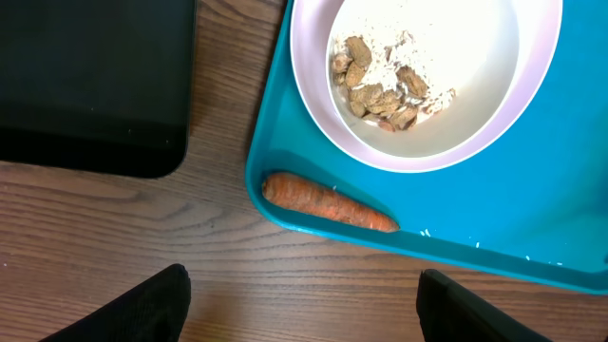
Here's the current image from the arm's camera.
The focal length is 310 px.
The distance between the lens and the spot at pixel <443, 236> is 0.288 m.
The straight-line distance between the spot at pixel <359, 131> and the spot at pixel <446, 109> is 0.070 m.
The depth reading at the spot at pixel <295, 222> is 0.251 m.
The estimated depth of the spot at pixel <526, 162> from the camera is 0.270 m.
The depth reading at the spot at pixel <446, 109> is 0.226 m.
